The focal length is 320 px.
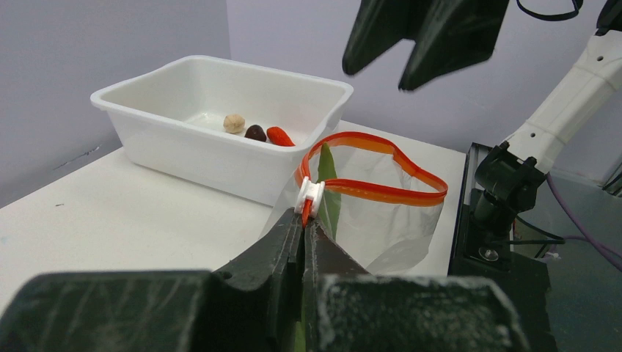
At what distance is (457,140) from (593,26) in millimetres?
334

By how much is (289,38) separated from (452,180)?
57.1cm

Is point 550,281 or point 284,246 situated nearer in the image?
point 284,246

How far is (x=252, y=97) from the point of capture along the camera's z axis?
76.3 centimetres

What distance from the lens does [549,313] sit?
43.7 cm

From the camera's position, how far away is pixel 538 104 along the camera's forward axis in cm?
70.4

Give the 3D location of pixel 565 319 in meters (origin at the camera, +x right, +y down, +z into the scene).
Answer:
(0.343, 0.192, 0.432)

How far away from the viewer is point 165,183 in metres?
0.60

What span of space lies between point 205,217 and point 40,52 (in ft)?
1.32

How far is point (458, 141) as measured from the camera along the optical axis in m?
0.82

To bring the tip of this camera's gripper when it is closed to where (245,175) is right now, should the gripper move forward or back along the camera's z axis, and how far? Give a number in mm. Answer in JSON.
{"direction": "forward", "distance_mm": 378}

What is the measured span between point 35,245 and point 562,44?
3.281 feet

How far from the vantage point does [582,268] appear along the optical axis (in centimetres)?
50.7

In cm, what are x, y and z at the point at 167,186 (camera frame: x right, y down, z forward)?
(-27.5, 1.3, 59.0)

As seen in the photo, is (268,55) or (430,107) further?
(268,55)

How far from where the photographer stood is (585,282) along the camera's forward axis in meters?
0.49

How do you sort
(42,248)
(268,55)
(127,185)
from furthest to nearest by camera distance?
(268,55)
(127,185)
(42,248)

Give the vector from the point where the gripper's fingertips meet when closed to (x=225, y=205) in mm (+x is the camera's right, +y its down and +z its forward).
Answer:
(-154, 29, 414)

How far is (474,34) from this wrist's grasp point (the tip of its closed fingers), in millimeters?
157

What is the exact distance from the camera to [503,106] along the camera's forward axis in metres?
0.74

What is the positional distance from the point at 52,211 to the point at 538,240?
819 mm

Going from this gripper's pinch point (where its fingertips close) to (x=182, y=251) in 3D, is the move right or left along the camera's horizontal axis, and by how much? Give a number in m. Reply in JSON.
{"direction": "left", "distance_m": 0.195}

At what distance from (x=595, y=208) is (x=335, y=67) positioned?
2.187 ft

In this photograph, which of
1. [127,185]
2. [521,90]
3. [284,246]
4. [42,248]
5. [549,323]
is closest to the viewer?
[284,246]

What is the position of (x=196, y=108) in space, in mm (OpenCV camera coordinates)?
(-301, -179, 801)

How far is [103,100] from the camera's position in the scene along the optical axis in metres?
0.54

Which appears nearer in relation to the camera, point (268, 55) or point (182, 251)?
point (182, 251)
